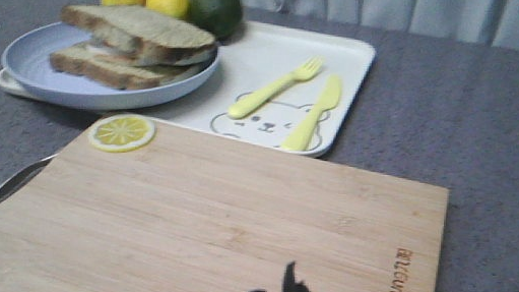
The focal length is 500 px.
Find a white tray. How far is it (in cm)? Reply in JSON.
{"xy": [258, 56], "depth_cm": 63.0}
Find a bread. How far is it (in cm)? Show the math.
Pixel: (147, 36)
Edges: (63, 9), (205, 60)
Size in pixels = sqrt((205 - 63)**2 + (60 - 9)**2) = 151 px
True size ~ 15.8 cm
Distance from the camera = focal length * true size / size in pixels = 500 * 15.8 / 151 = 52.3 cm
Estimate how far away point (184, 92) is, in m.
0.51
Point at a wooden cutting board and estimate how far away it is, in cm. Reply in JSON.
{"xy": [114, 272], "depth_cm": 33.7}
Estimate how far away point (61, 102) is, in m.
0.48
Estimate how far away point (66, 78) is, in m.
0.55
